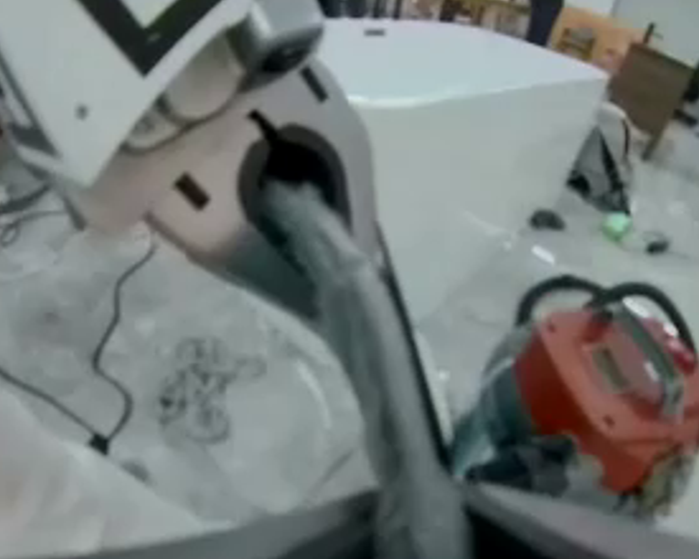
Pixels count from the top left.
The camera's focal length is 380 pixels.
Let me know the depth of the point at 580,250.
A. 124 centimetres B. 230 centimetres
A
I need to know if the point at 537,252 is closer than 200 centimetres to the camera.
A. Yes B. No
A
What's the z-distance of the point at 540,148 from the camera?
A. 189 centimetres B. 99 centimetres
B
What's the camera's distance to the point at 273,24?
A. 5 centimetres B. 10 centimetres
B
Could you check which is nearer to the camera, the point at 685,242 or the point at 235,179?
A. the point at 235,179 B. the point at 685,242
A
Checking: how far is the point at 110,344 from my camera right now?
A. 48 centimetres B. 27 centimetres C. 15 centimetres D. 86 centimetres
D
